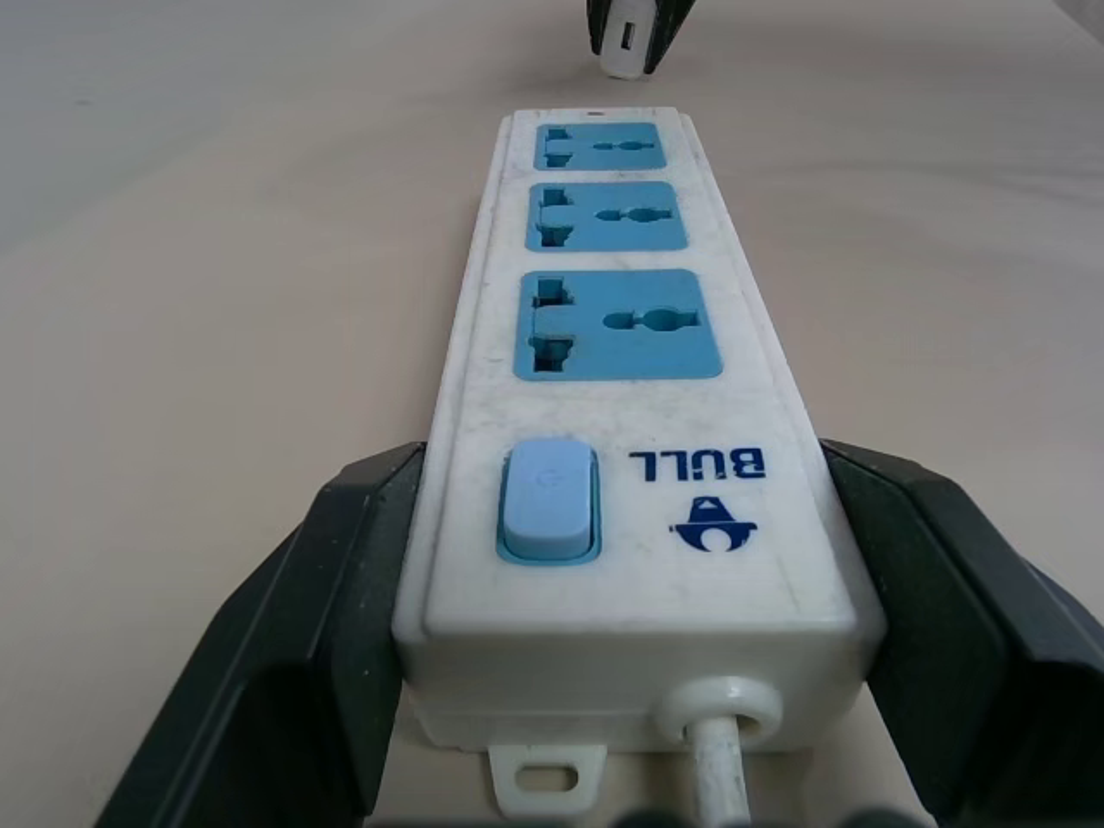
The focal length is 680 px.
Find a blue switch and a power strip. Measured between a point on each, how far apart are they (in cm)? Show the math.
Blue switch: at (549, 518), depth ≈ 8.1 cm
Power strip: at (633, 573), depth ≈ 7.9 cm
Difference in the image plane ≈ 1.2 cm
Depth difference = 8.1 - 7.9 = 0.2 cm
Straight-line distance = sqrt(difference in the image plane^2 + depth difference^2) = sqrt(1.2^2 + 0.2^2) = 1.2 cm
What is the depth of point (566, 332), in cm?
11.6
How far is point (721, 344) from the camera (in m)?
0.113
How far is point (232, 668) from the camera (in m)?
0.060
